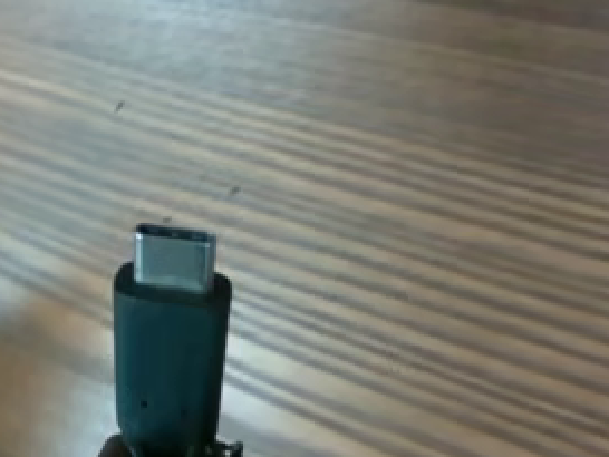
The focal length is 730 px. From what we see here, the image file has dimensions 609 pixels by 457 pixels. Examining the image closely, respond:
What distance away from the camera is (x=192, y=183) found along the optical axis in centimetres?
29.5

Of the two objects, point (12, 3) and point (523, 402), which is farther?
point (12, 3)

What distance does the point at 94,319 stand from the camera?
323 millimetres

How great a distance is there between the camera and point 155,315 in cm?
8.0

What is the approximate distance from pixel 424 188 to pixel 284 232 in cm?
5.6

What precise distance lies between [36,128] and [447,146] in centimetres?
17.9

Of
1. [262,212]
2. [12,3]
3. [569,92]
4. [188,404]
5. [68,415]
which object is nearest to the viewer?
[188,404]

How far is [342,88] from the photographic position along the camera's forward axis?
26.9cm

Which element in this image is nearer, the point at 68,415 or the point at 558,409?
the point at 558,409

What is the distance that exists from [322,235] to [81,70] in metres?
0.127

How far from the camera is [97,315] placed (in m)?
0.322

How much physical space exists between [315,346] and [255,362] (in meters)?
0.027

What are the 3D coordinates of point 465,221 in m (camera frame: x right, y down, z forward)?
(0.053, -0.003, 0.264)

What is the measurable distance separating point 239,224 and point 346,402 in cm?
8.1

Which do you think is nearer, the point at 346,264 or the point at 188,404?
the point at 188,404

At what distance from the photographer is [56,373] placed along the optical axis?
13.26 inches

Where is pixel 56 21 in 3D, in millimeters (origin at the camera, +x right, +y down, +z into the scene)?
(-108, -91, 302)

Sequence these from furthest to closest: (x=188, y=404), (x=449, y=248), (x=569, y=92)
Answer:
(x=449, y=248) → (x=569, y=92) → (x=188, y=404)

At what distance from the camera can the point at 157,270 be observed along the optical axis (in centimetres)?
8.0

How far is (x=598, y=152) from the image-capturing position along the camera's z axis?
0.248 metres

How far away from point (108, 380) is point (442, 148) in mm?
181

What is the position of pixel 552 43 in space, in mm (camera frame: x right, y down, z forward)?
(77, -59, 246)

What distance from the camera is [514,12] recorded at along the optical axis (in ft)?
0.811
